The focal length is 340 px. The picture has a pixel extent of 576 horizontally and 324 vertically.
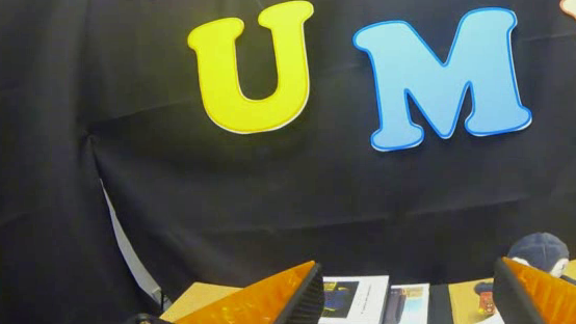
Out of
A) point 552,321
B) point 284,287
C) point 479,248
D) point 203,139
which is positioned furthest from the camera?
point 203,139

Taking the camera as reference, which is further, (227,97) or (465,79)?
(227,97)

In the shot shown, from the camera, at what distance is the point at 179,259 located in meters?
0.989

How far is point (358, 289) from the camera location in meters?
0.571

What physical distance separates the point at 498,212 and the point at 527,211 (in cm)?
6.5

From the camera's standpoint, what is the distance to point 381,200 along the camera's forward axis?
2.323 ft

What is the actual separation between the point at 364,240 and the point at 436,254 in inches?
6.54

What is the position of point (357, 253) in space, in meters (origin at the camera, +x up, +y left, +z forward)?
(-0.246, -0.148, 0.759)

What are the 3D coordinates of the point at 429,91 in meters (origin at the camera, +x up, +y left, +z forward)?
(0.160, -0.275, 0.617)

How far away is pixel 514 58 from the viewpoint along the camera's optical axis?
1.734 feet

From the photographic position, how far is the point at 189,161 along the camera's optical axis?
0.894m

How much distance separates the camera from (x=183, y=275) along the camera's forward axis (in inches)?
39.53

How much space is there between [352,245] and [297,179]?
21.4 cm

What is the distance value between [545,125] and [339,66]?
0.454m

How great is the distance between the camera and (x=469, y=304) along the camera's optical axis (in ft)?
1.777

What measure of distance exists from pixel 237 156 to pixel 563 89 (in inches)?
29.48

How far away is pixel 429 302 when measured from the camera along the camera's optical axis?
523mm

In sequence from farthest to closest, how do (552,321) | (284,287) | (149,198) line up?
(149,198), (284,287), (552,321)

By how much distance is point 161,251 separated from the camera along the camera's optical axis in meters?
1.018

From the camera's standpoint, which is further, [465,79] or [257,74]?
[257,74]

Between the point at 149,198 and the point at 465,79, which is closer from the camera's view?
the point at 465,79

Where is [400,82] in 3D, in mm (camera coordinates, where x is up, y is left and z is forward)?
(184, -220, 638)

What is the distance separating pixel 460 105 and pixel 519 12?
262 millimetres
